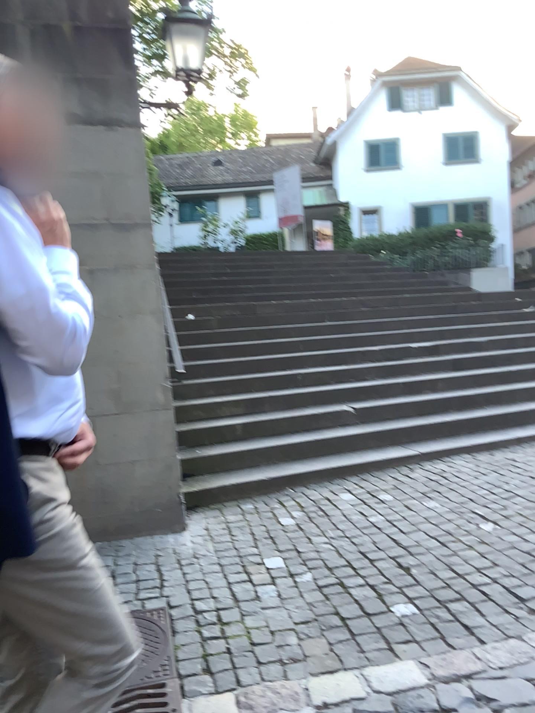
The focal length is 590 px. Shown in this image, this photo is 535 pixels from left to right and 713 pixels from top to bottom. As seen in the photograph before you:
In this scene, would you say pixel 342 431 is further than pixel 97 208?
Yes

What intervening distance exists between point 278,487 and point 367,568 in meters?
1.39

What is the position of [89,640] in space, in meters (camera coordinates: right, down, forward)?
(-0.36, 0.59, 1.19)

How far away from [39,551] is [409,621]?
1.88 metres

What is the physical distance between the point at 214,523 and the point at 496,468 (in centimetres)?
214

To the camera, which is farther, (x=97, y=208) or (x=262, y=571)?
(x=97, y=208)

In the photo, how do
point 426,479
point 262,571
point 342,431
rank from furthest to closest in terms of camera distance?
1. point 342,431
2. point 426,479
3. point 262,571

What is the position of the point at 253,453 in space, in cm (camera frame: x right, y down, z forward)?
(-10, 83, 466)

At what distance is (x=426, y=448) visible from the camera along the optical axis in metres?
4.80

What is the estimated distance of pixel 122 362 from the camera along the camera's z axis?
11.7 ft

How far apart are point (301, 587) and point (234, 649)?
56 centimetres

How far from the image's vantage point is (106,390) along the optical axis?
3574 mm

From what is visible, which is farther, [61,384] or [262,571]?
[262,571]

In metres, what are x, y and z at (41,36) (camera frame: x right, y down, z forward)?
(-1.32, -1.84, 3.49)

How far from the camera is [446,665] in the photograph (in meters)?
2.21

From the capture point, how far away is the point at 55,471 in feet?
4.37

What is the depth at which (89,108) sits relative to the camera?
3.53 meters

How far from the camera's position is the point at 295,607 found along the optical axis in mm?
2664

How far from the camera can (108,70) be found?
11.6 ft

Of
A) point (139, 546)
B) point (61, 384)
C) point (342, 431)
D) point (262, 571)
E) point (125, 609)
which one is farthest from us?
point (342, 431)

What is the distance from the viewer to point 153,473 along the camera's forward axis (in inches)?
142

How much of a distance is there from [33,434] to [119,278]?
2522 mm

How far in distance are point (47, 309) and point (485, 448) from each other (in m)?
4.42
